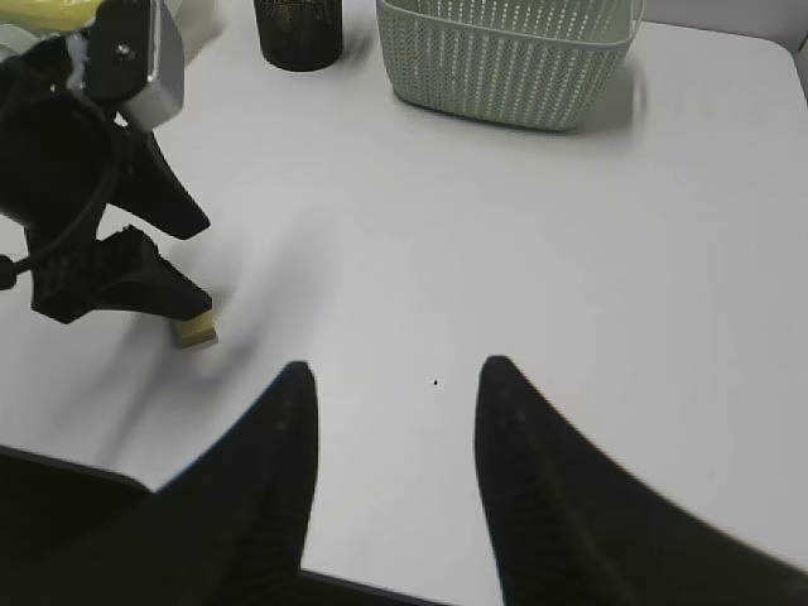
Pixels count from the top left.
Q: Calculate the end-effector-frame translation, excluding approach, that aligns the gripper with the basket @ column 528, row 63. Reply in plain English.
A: Aiming the tool tip at the basket without moving forward requires 0.10 m right and 0.03 m up.
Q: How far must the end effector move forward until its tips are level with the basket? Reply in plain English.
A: Ignoring sideways offset, the basket is ahead of the fingertips along the gripper's pointing direction by 0.38 m.
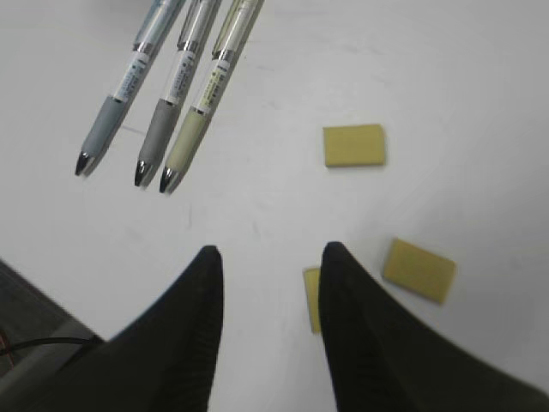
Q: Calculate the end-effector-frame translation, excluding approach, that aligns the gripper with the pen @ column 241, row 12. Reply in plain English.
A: Aiming the tool tip at the pen @ column 241, row 12 without moving forward requires 0.01 m left and 0.07 m up.
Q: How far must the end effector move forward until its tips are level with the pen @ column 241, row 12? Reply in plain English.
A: Ignoring sideways offset, the pen @ column 241, row 12 is ahead of the fingertips along the gripper's pointing direction by 0.17 m.
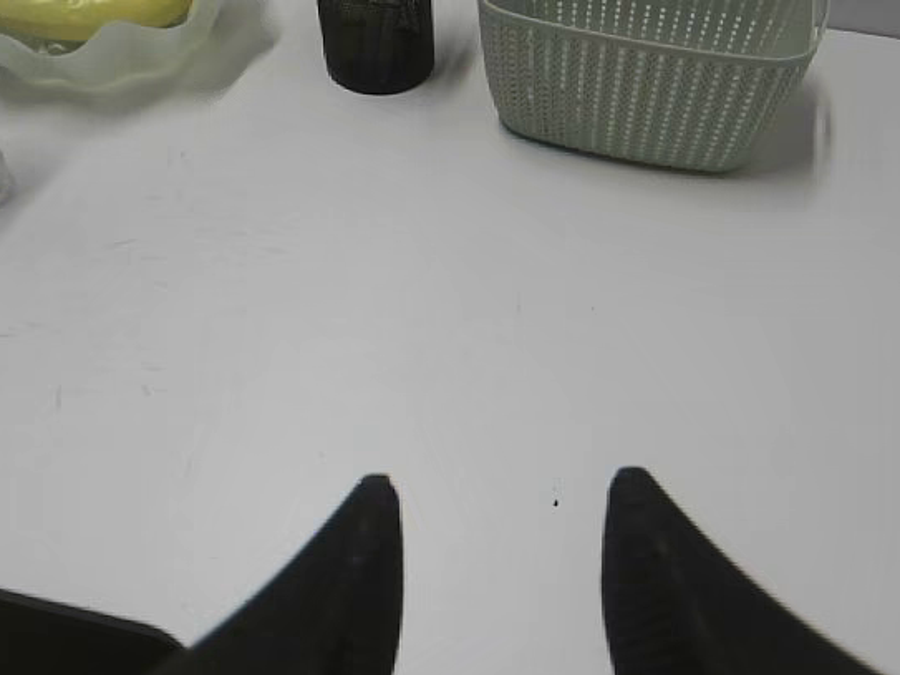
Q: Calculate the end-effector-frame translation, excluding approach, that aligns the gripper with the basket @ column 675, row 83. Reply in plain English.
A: Aiming the tool tip at the basket @ column 675, row 83 without moving forward requires 0.10 m right and 0.03 m up.
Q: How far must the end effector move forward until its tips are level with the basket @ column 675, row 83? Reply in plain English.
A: Ignoring sideways offset, the basket @ column 675, row 83 is ahead of the fingertips along the gripper's pointing direction by 0.38 m.
